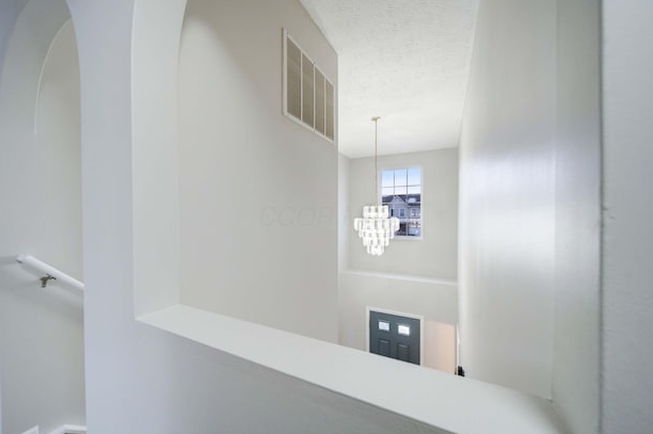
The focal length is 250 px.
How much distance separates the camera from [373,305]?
5342 millimetres

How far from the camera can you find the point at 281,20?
5.32ft

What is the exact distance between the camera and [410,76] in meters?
2.61

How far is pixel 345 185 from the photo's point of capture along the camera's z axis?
19.5ft

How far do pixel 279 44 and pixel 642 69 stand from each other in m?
1.76

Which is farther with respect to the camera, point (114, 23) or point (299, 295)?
point (299, 295)

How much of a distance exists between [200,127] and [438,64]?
2.34m

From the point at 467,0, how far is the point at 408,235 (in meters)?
4.41

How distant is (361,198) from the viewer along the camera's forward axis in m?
6.00

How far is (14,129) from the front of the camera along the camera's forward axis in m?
1.32

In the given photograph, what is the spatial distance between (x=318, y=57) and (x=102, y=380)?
2.34m

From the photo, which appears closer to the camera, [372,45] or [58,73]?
[58,73]

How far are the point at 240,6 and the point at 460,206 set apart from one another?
142 inches

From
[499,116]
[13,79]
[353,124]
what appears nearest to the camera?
[499,116]

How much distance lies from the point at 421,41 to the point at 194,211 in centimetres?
222

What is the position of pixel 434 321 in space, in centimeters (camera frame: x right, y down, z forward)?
(207, 200, 484)

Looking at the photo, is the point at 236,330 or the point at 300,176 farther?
the point at 300,176

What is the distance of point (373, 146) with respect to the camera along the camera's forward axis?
16.7 feet

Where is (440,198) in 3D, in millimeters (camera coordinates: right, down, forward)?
(2355, -381, 5217)

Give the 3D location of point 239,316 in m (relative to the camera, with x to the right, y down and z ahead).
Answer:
(-0.45, 0.52, 1.32)

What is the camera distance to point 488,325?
52.8 inches

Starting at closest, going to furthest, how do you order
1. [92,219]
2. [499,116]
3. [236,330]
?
[236,330] → [92,219] → [499,116]

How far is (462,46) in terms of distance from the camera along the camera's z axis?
2150mm
